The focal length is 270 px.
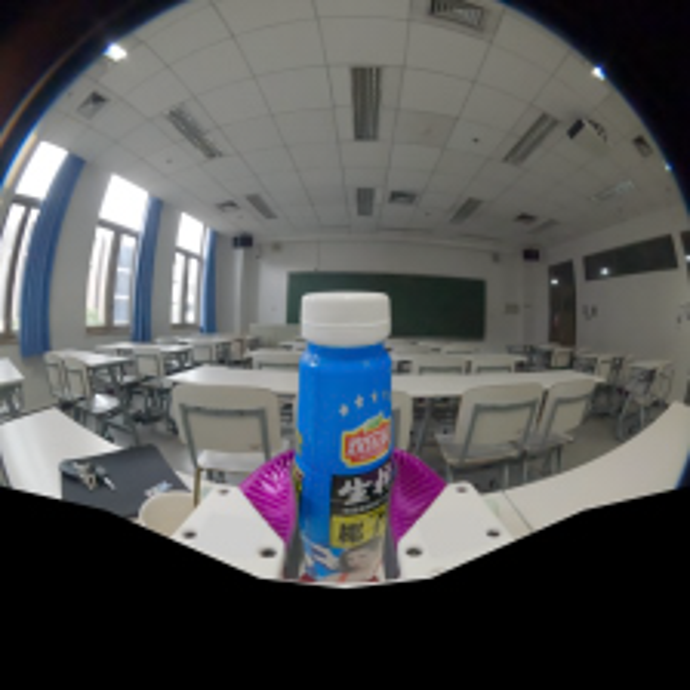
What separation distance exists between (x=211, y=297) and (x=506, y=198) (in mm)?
6247

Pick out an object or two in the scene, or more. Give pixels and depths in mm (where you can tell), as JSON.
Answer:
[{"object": "blue-and-white plastic bottle", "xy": [349, 423]}, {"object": "dark green chalkboard", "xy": [405, 306], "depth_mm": 6203}]

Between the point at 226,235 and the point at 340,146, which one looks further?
the point at 226,235

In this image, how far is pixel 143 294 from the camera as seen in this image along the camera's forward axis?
11.175ft

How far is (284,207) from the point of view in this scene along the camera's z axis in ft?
14.253

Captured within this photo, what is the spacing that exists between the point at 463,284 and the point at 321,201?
396.7cm

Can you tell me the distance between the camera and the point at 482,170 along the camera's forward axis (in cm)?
263.2

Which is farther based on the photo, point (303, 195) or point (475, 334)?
point (475, 334)

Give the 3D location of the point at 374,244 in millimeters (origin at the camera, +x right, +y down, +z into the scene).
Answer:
(706, -2401, 6225)

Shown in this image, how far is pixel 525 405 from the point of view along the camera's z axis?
978mm

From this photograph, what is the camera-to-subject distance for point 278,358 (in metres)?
2.113

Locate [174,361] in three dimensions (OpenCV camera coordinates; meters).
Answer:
(-1.811, 0.191, 2.438)

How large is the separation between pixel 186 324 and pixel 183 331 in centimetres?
16.4

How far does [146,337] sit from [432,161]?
4.973 meters

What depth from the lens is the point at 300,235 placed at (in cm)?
606.2

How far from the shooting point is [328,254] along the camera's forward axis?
630.6 centimetres

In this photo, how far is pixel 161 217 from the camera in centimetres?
352.6

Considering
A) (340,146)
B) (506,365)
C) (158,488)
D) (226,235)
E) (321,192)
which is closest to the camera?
(158,488)
